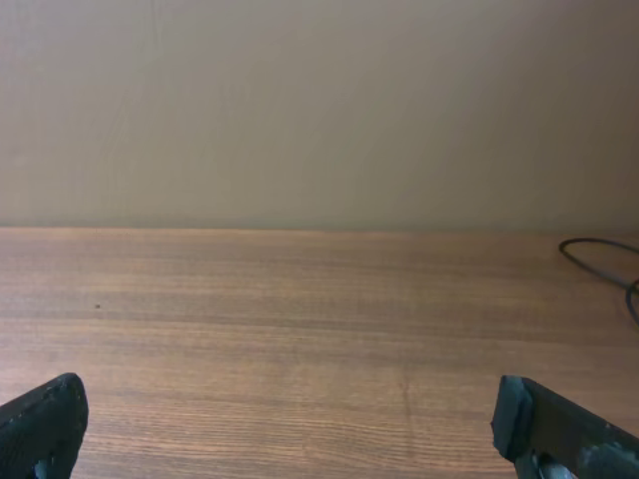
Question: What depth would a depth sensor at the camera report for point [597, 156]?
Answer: Around 611 mm

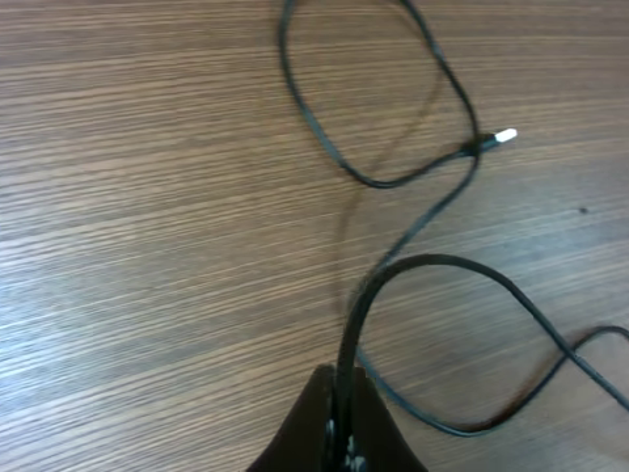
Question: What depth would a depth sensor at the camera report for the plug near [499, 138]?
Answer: Around 230 mm

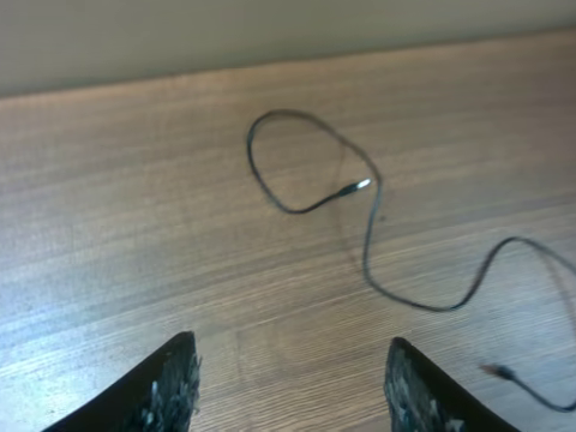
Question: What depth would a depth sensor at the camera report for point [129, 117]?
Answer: Around 409 mm

